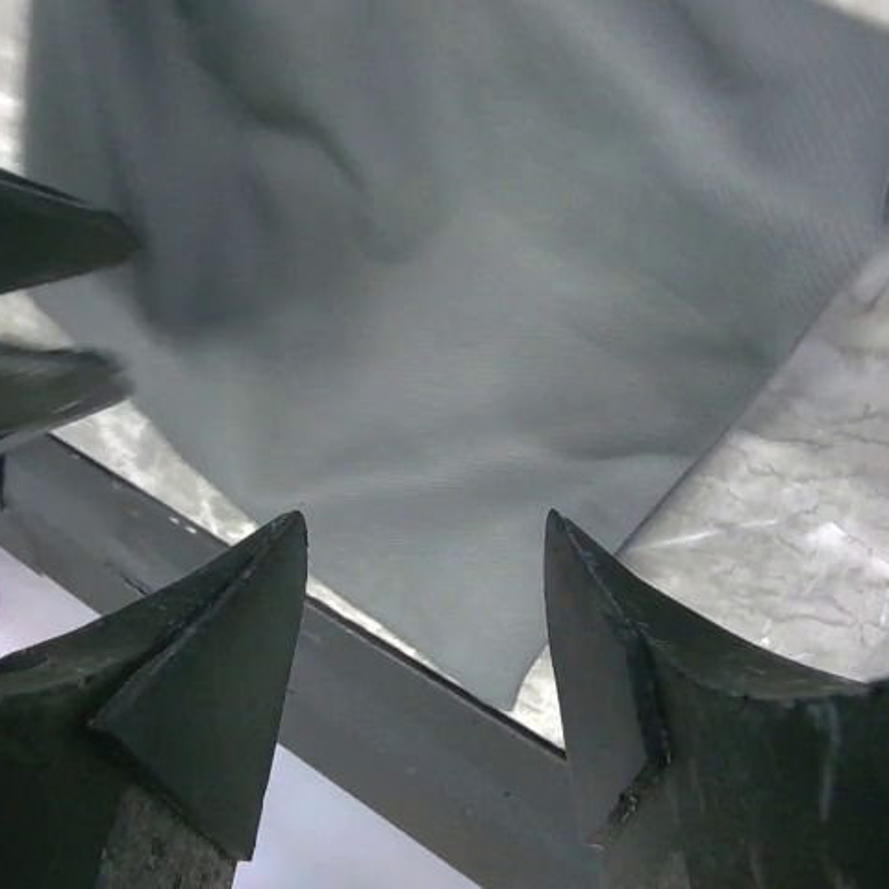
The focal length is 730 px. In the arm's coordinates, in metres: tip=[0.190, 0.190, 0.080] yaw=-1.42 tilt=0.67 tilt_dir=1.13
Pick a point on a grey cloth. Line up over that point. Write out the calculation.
Grey cloth: pixel (484, 254)
Going straight down, the gripper lands at: (567, 404)
Error right in the image ≈ -0.027 m
Error up in the image ≈ 0.036 m
Image right, in the arm's axes = (cos(yaw), sin(yaw)) = (cos(-1.42), sin(-1.42)) = (0.150, -0.989)
Image up, in the arm's axes = (-sin(yaw), cos(yaw)) = (0.989, 0.150)
Move = error right × image right + error up × image up = -0.027 × (0.150, -0.989) + 0.036 × (0.989, 0.150) = (0.032, 0.032) m
New position = tip + move = (0.190, 0.190) + (0.032, 0.032) = (0.222, 0.222) m
Distance to move = √(0.032² + 0.032²) = 0.045 m
Lined up before the move (within 0.02 m)? 0.045 ≥ 0.02, so no
